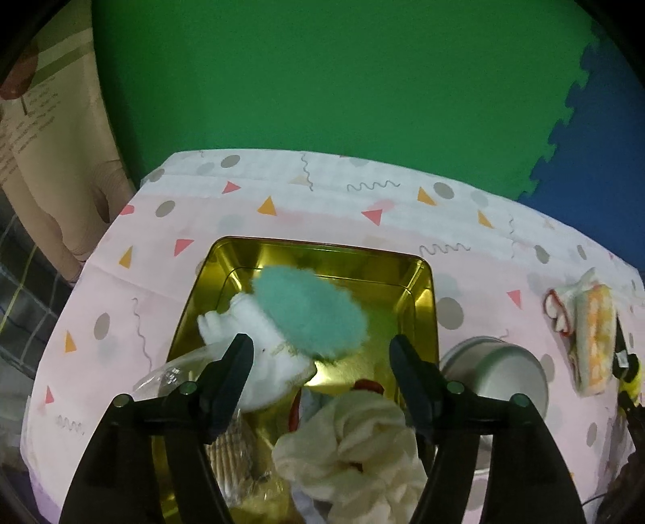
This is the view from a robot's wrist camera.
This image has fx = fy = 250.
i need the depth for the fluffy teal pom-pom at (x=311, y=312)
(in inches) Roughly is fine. About 6 inches.
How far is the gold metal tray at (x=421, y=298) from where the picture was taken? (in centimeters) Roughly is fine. About 18 centimeters.
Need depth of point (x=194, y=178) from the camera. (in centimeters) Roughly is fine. About 32 centimeters.
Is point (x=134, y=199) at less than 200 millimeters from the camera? Nope.
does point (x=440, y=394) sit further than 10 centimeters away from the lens Nope.
